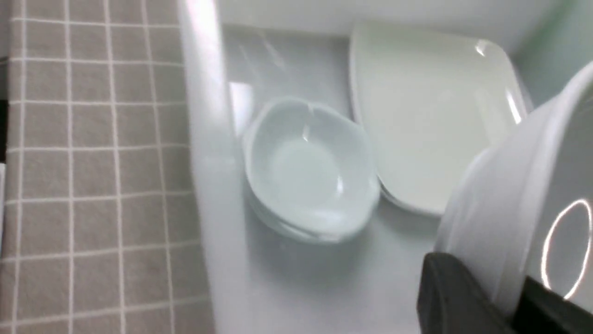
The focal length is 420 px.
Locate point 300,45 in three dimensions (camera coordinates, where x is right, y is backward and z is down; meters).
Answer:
(-0.005, -0.504, -0.155)

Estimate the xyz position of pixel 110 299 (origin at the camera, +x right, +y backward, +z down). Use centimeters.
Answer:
(-16.0, -34.7, 10.3)

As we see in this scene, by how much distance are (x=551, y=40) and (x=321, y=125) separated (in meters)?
0.396

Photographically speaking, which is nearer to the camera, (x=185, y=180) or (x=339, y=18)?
(x=185, y=180)

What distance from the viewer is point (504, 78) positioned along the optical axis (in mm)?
557

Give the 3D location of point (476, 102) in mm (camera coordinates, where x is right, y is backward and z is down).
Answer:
(219, -537, -92)

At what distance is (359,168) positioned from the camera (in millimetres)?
401

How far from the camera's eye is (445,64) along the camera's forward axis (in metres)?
0.546

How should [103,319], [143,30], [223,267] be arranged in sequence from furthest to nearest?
[143,30] > [103,319] > [223,267]

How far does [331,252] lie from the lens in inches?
16.41

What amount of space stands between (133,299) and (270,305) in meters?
0.116

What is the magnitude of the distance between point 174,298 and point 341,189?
176 mm

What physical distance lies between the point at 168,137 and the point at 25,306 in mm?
185

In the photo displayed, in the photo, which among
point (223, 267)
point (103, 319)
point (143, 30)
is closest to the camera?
point (223, 267)

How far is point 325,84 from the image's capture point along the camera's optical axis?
49.3cm

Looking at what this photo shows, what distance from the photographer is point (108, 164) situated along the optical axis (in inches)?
15.26

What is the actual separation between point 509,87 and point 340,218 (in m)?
0.336

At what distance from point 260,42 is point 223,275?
315 millimetres

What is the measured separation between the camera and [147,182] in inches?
15.44

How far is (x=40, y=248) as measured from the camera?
346 millimetres

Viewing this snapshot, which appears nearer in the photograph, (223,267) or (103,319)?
(223,267)

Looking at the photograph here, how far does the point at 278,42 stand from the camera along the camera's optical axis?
49.4 centimetres

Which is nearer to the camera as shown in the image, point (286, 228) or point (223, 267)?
point (223, 267)
